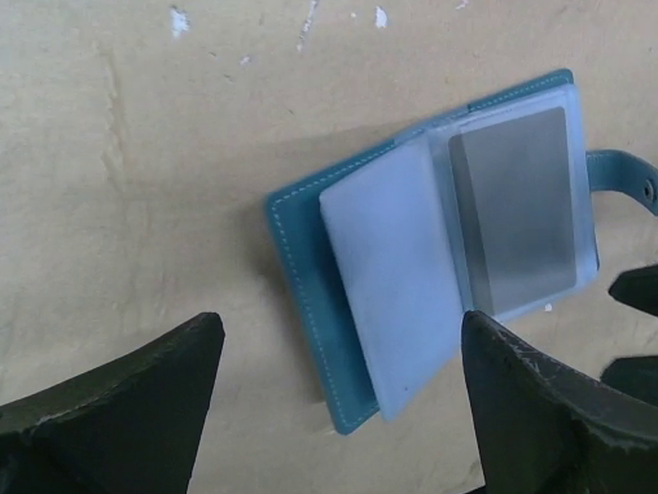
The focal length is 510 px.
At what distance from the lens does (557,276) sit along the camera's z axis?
0.227m

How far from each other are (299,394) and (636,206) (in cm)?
20.4

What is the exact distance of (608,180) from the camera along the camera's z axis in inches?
9.09

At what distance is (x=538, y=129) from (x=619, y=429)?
0.164 metres

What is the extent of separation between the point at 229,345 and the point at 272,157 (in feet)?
0.234

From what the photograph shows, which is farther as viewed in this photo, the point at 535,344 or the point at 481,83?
the point at 535,344

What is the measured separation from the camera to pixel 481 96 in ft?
0.676

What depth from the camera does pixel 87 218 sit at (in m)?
0.163

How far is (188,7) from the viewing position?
0.158m

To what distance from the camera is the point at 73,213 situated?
0.161m

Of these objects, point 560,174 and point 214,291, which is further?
point 560,174

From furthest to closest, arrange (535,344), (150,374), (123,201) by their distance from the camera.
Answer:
(535,344) > (123,201) > (150,374)

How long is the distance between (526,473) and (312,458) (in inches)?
5.71

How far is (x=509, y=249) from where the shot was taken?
21.5 cm

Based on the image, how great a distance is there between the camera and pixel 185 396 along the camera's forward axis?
0.393 ft

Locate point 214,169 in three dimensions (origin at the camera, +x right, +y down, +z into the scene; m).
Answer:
(-0.039, -0.026, 0.174)

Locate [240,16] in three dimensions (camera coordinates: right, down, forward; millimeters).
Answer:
(-29, -75, 164)

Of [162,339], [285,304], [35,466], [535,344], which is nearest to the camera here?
[35,466]

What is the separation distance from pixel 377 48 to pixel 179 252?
0.102m

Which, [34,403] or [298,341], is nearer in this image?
[34,403]

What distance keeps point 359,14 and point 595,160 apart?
0.134 meters

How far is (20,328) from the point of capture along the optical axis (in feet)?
0.538

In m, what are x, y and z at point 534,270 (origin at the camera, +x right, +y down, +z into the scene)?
(0.093, 0.011, 0.222)
